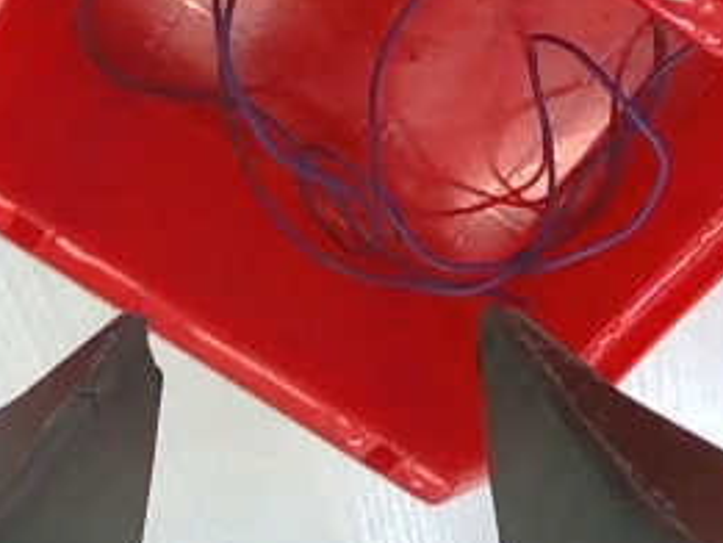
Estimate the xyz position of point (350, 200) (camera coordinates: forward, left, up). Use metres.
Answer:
(0.288, 0.003, 0.019)

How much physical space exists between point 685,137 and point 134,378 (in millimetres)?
179

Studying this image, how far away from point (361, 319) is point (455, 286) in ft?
0.13

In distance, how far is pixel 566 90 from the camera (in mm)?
272

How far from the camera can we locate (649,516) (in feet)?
0.26

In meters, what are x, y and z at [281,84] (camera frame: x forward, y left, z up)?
(0.274, 0.021, 0.048)

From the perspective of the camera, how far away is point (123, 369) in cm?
12.2

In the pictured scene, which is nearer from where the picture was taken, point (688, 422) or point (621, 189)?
point (621, 189)

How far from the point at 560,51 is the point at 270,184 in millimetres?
82

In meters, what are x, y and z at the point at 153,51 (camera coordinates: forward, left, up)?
(0.271, 0.053, 0.056)

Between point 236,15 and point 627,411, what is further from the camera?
point 236,15

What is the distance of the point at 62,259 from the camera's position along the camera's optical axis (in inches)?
8.47

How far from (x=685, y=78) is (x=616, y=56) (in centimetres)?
1.8

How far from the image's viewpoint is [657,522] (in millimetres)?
79

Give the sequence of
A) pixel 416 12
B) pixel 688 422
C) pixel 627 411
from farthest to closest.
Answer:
pixel 688 422 > pixel 416 12 > pixel 627 411

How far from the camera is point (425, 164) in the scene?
28.3 cm

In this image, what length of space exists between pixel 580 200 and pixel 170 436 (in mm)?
143

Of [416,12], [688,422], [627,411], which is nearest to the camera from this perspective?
[627,411]

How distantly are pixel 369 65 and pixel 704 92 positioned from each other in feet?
0.27

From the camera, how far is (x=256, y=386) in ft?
0.75

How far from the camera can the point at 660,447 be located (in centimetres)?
9.6

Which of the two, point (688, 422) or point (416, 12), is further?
point (688, 422)

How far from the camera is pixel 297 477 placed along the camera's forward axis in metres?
0.34
